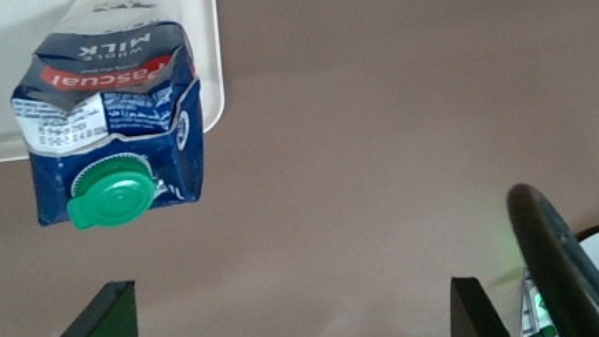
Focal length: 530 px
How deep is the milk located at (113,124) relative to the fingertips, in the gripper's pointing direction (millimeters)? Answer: Roughly 55 millimetres.
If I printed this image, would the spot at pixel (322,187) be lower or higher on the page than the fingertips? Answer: Higher.
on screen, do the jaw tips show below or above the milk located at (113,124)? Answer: Below.
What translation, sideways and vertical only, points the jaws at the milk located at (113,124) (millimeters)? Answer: Left by 75 millimetres / up by 41 millimetres.
